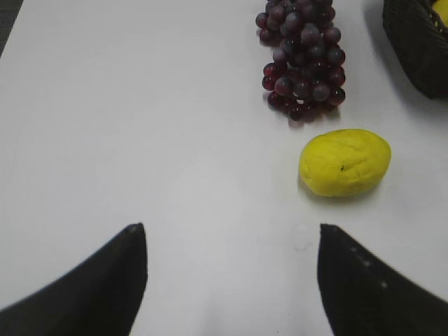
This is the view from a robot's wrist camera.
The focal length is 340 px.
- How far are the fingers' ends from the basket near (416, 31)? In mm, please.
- 334 millimeters.
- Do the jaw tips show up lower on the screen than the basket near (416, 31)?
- Yes.
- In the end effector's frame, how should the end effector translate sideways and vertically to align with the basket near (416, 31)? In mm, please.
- Right: 186 millimeters, up: 70 millimeters.
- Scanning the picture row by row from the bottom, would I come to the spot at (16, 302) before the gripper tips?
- Yes.
